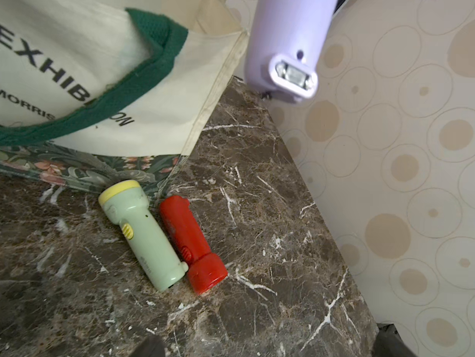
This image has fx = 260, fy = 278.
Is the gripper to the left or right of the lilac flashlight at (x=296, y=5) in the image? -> left
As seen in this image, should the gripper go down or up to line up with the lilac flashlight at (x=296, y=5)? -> up
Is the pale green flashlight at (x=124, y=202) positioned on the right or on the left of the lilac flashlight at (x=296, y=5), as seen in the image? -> left
